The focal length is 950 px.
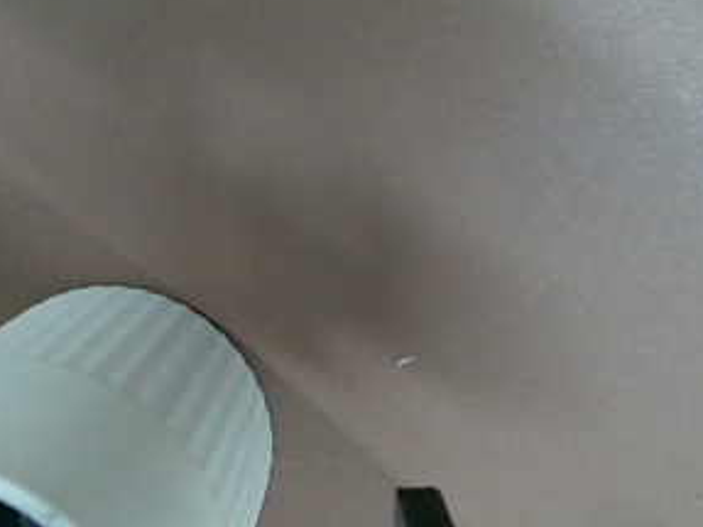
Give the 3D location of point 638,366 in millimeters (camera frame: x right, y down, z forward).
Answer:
(62, 22, 214)

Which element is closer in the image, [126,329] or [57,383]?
[57,383]

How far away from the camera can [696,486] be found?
220mm

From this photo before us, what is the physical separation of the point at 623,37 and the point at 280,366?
0.105 meters

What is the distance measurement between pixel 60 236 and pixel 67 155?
0.065 feet

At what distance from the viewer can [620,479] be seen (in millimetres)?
222

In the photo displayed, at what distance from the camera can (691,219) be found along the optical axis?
0.205 metres

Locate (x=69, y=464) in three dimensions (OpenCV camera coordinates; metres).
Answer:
(-0.043, 0.031, 0.144)

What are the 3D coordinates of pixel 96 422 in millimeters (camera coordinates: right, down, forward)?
(-43, 27, 159)

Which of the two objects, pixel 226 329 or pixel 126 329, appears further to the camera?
pixel 226 329

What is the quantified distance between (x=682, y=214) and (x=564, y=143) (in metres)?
0.029

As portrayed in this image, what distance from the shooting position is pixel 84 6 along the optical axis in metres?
0.206

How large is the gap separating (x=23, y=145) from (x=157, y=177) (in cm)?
3.4

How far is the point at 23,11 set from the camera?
0.682 ft

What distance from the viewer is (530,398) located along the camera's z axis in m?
0.219

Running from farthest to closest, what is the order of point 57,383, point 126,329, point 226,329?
1. point 226,329
2. point 126,329
3. point 57,383

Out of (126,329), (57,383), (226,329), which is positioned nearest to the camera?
(57,383)

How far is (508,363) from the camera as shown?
21.8 centimetres

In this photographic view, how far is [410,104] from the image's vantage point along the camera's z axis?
0.205 m

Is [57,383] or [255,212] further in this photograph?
[255,212]

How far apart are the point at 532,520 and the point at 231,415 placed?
75mm

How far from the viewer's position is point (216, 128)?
0.210 metres

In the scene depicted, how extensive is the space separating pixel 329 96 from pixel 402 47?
0.019 meters
